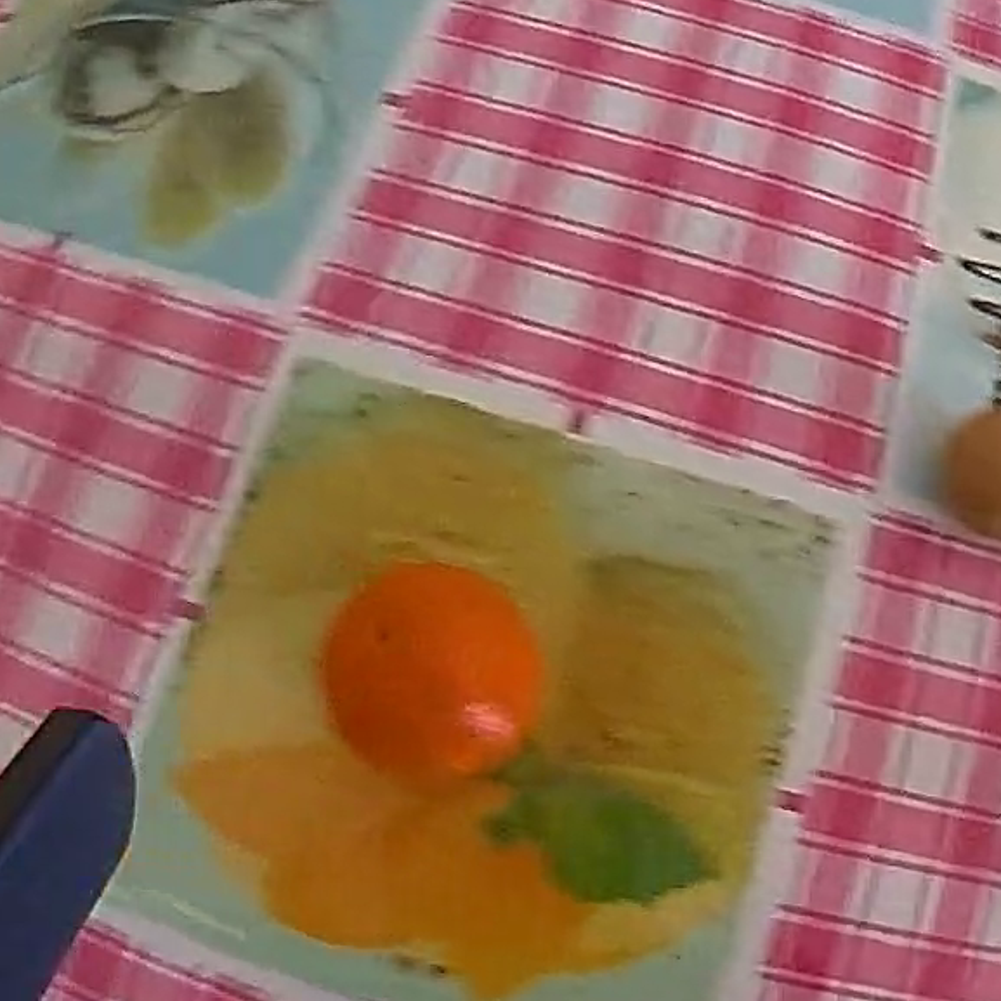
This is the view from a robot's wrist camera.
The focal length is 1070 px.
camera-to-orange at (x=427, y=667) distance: 16.1 cm
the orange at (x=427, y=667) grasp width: 3.5 cm
